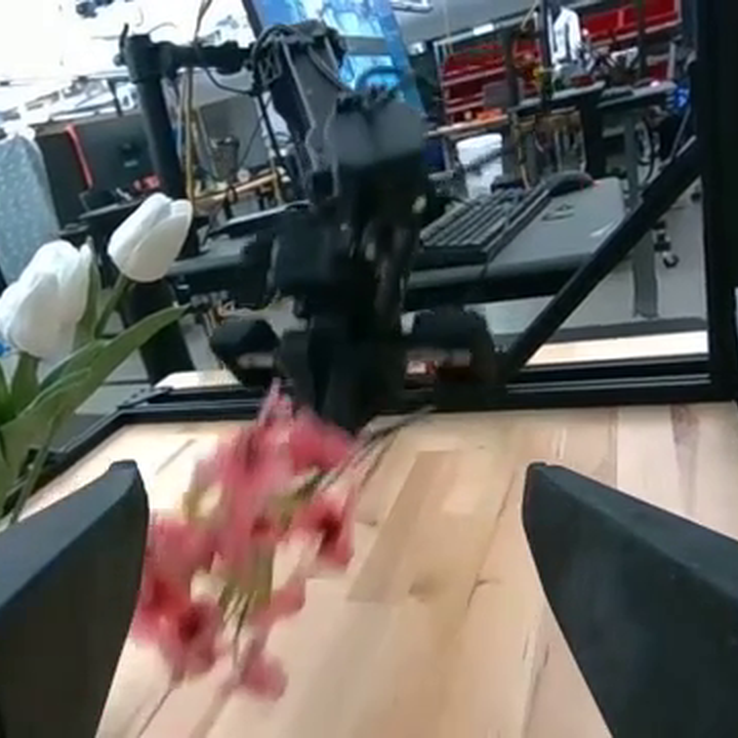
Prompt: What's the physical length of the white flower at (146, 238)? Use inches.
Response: That's around 1.8 inches.

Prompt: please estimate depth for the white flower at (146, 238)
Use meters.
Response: Estimated at 0.336 meters.

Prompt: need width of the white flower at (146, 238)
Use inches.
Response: Something like 1.2 inches.

